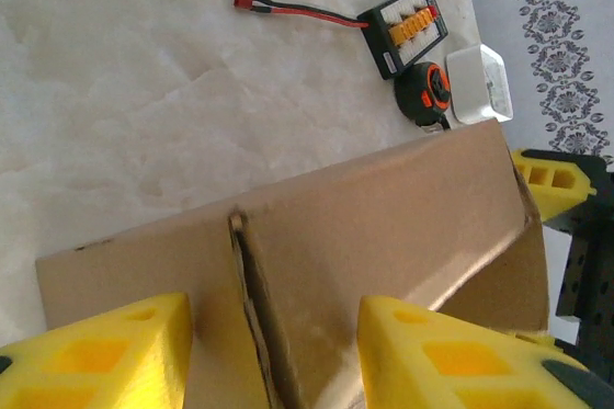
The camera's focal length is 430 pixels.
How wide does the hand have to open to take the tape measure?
54 millimetres

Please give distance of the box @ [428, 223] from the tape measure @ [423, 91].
289 millimetres

